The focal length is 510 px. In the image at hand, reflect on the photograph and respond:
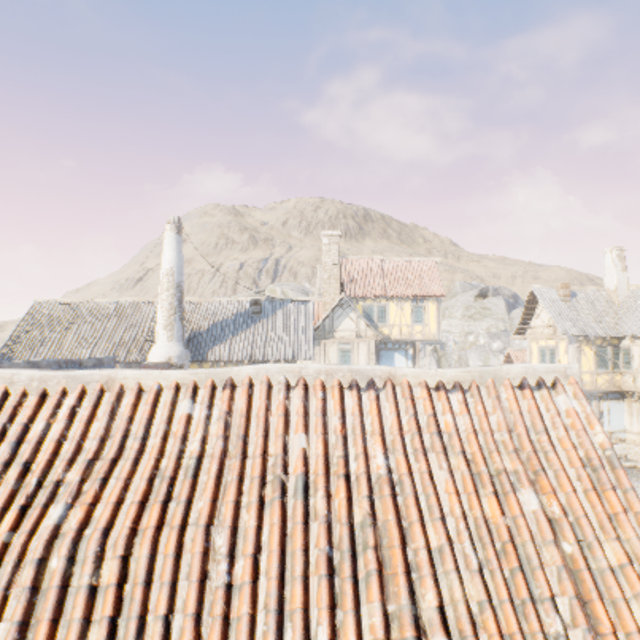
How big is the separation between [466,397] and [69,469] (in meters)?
3.85

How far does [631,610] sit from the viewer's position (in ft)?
12.5

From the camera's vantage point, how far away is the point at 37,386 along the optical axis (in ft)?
17.6

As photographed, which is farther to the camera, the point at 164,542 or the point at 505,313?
the point at 505,313

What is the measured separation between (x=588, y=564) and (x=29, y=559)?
4377 mm

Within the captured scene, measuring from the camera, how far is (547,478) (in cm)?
459

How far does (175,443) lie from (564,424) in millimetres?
3816

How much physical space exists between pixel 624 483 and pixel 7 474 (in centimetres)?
550

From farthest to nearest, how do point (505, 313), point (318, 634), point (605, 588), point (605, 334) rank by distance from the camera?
point (505, 313) → point (605, 334) → point (605, 588) → point (318, 634)

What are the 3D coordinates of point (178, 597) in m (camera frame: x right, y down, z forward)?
(-1.03, 2.03, 3.89)

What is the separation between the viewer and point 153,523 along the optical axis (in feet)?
14.0

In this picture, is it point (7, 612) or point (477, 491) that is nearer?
point (7, 612)

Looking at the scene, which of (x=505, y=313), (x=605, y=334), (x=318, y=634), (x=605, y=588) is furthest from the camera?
(x=505, y=313)

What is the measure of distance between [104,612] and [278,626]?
1.24 m

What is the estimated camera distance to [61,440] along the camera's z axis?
16.0 ft

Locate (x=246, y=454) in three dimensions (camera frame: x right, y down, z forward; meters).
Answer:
(-0.66, 1.24, 4.81)

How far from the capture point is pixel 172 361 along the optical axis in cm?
2163

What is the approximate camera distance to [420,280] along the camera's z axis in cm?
3528

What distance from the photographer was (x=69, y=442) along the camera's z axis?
4.89 m

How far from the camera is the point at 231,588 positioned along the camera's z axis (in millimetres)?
3945

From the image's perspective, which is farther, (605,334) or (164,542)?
(605,334)

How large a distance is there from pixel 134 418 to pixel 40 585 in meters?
1.54

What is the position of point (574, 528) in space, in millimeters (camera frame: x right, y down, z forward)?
(2169, 1767, 4308)
